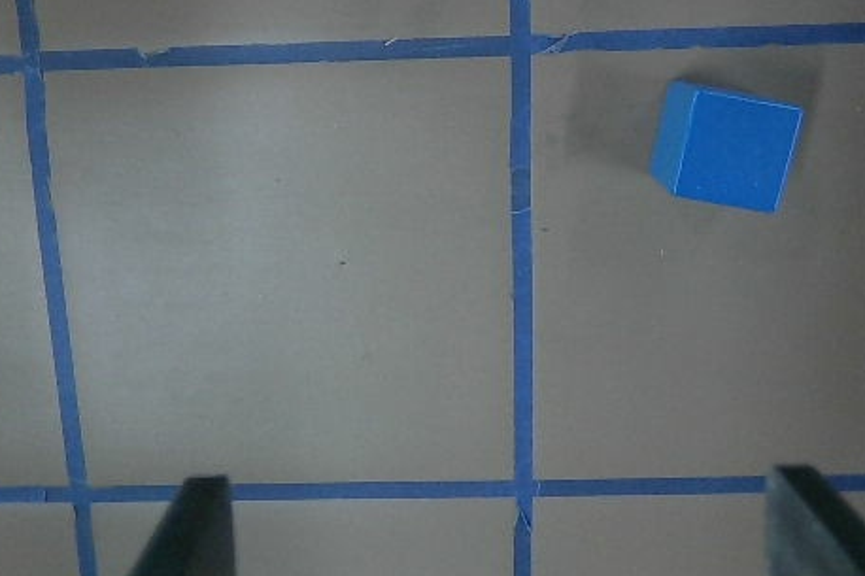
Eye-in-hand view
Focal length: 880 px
1. Is the width of the blue block @ (724, 144) too great for fingers that open to 10 cm? (Y/N)
N
2. what sideways direction should the blue block @ (724, 144) move in to be centred in the image horizontally?
Left
